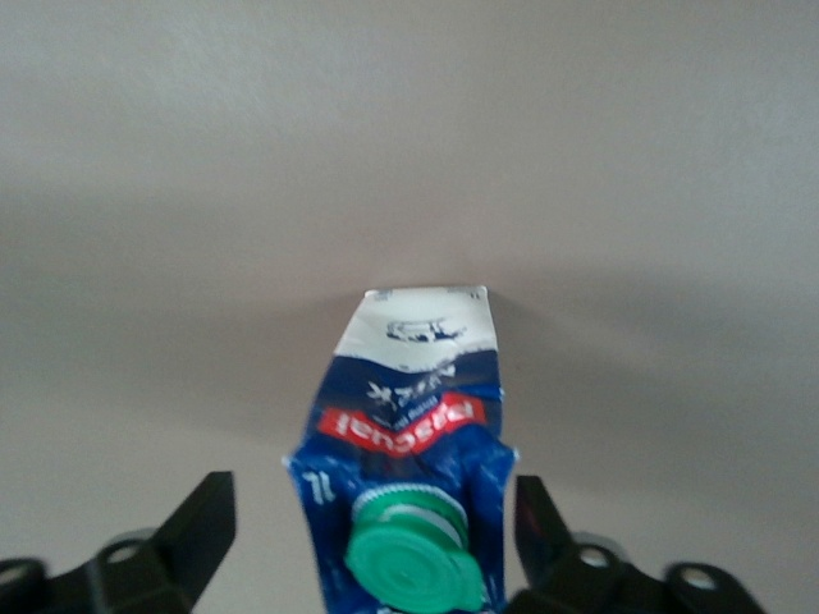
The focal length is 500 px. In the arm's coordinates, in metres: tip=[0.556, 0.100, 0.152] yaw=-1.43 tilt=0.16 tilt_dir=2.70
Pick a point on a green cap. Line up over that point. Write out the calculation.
Green cap: at (410, 564)
Spot straight below the gripper: (380, 489)
Offset right in the picture ≈ 0.015 m
Offset up in the picture ≈ 0.010 m (measured parallel to the ground, though from here the point appears below the landing spot)
Picture right, in the arm's axes = (cos(yaw), sin(yaw)) = (cos(-1.43), sin(-1.43)) = (0.140, -0.990)
Picture up, in the arm's axes = (-sin(yaw), cos(yaw)) = (0.990, 0.140)
Move = offset right × picture right + offset up × picture up = 0.015 × (0.140, -0.990) + 0.010 × (0.990, 0.140) = (0.012, -0.013) m
Target = tip + move = (0.556, 0.100) + (0.012, -0.013) = (0.568, 0.087) m
Length of the move = √(0.012² + (-0.013)²) = 0.018 m
Lined up to begin with (within 0.02 m)? 0.018 < 0.02, so yes
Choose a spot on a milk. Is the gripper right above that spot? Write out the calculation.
Milk: at (410, 435)
Spot straight below the gripper: (380, 489)
Offset right in the picture ≈ 0.012 m
Offset up in the picture ≈ 0.027 m
Picture right, in the arm's axes = (cos(yaw), sin(yaw)) = (cos(-1.43), sin(-1.43)) = (0.140, -0.990)
Picture up, in the arm's axes = (-sin(yaw), cos(yaw)) = (0.990, 0.140)
Move = offset right × picture right + offset up × picture up = 0.012 × (0.140, -0.990) + 0.027 × (0.990, 0.140) = (0.028, -0.008) m
Target = tip + move = (0.556, 0.100) + (0.028, -0.008) = (0.584, 0.092) m
Length of the move = √(0.028² + (-0.008)²) = 0.029 m
Lined up (within 0.02 m)? 0.029 ≥ 0.02, so no
